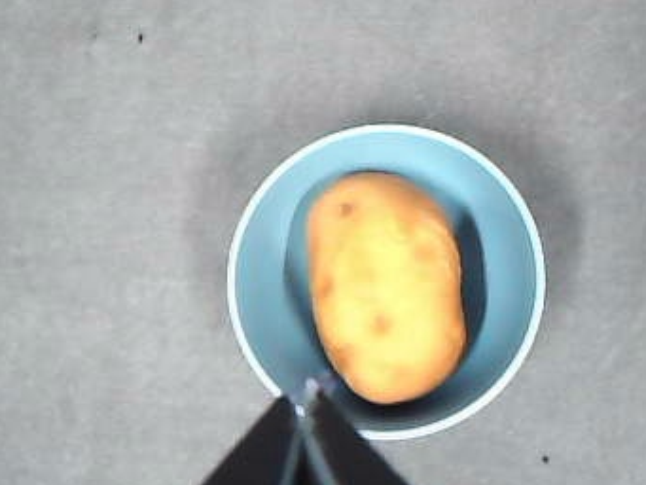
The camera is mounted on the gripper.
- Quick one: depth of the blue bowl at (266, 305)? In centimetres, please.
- 35.0 cm
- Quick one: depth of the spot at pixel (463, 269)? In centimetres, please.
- 36.8 cm
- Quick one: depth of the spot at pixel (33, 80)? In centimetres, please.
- 42.3 cm
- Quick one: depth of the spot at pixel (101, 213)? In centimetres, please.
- 40.5 cm
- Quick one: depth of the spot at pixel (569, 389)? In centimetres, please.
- 35.8 cm
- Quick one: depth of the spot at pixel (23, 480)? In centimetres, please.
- 38.7 cm
